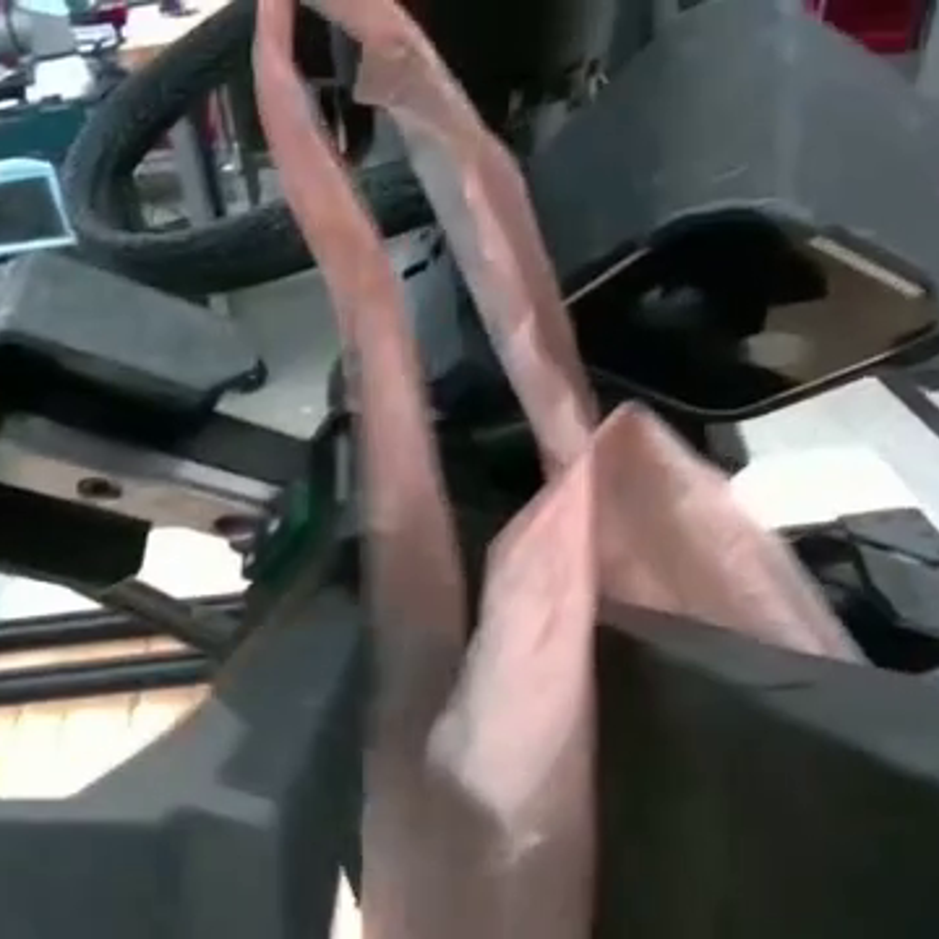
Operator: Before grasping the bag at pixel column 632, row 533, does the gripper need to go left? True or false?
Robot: false
